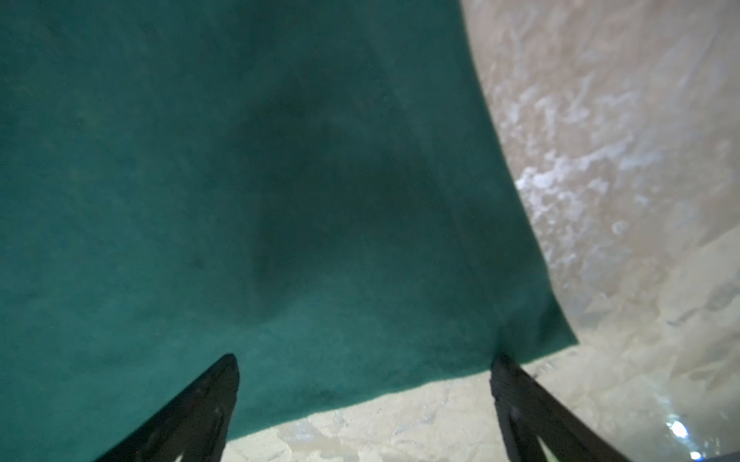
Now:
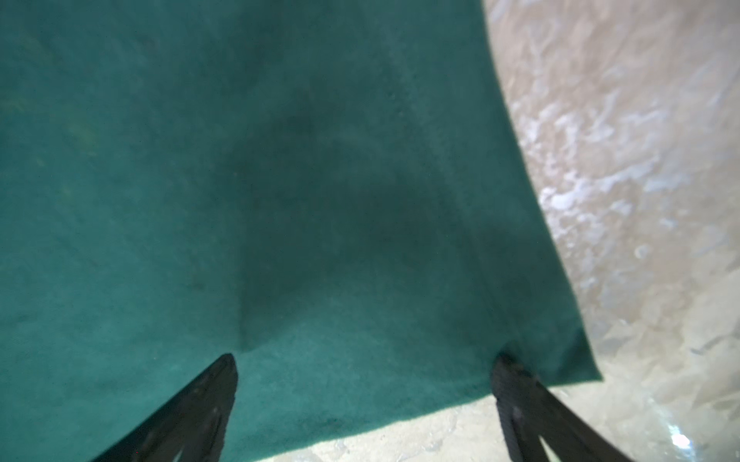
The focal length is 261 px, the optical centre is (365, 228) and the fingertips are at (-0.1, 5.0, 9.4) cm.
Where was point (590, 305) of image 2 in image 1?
[572, 279]
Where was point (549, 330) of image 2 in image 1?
[524, 302]
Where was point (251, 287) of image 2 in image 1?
[249, 264]
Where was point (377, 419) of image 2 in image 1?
[368, 391]
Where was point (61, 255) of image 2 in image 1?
[68, 234]
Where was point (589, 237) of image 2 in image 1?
[569, 214]
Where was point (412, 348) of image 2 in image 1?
[399, 323]
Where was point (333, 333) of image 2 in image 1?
[325, 309]
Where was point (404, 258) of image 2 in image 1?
[394, 236]
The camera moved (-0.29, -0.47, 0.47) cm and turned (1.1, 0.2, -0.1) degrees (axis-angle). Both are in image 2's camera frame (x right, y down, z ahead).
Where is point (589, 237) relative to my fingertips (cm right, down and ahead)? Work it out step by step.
Match in image 1: (569, 214)
Lens distortion: small
With the camera's turn undone = (569, 214) rotated by (-1.1, -0.2, 0.1) degrees = (567, 219)
Disparity in x = 567 - 589 = -22 px
Pixels from centre = 567 - 365 = 202 px
Depth = (focal length * move right - pixels from centre * move ahead) / disparity = (261 * (-0.29) - 202 * 0.47) / (-22) = (-75.69 - 94.94) / (-22) = -170.63 / (-22) = 7.8 cm
Right of the camera = (x - centre x) * depth / focal length = (589 - 365) * 7.8 / 261 = 6.7 cm
Down from the camera = (y - centre y) * depth / focal length = (237 - 228) * 7.8 / 261 = 0.3 cm
From the fingertips = (right, down, depth) - fingertips = (6.7, 0.3, 7.8) - (-0.1, 5.0, 9.4) = (6.8, -4.7, -1.6) cm
Between the fingers? no
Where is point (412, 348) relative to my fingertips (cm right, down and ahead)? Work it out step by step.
Match in image 1: (399, 323)
Lens distortion: small
With the camera's turn undone = (399, 323) rotated by (-1.1, -0.2, 0.1) degrees = (398, 329)
Disparity in y = 329 - 348 = -19 px
Pixels from centre = 329 - 228 = 101 px
Depth = (focal length * move down - pixels from centre * move ahead) / disparity = (261 * (-0.47) - 101 * 0.47) / (-19) = (-122.67 - 47.47) / (-19) = -170.14 / (-19) = 9.0 cm
Right of the camera ≈ 1.6 cm
Down from the camera ≈ 3.9 cm
From the fingertips = (right, down, depth) - fingertips = (1.6, 3.9, 9.0) - (-0.1, 5.0, 9.4) = (1.7, -1.1, -0.4) cm
Between the fingers? maybe
